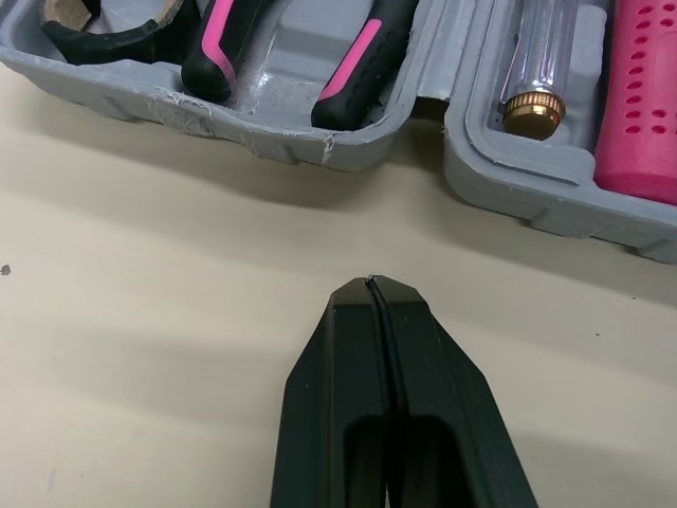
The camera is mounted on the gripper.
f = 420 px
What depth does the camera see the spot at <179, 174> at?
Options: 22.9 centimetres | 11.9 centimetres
11.9 centimetres
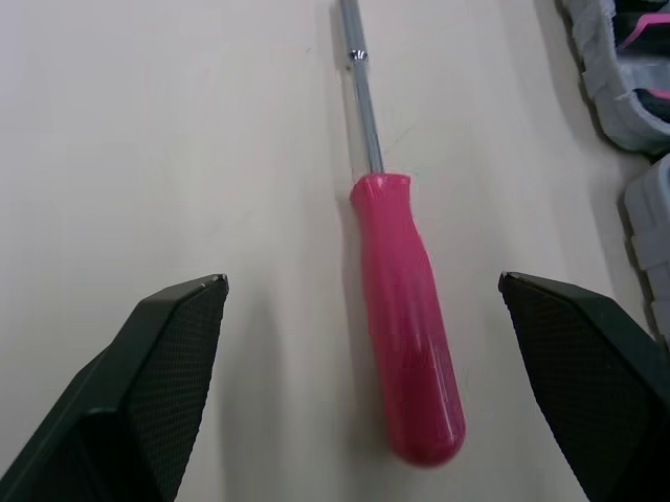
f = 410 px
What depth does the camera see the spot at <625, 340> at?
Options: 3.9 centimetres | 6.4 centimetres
6.4 centimetres
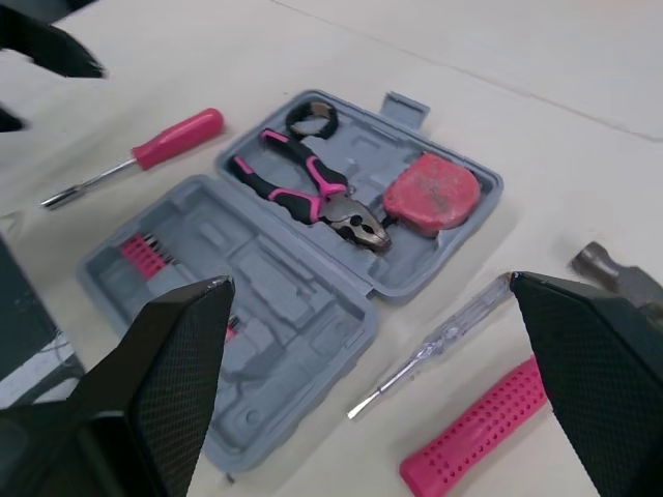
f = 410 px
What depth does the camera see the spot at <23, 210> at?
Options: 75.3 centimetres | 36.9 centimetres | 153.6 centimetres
36.9 centimetres
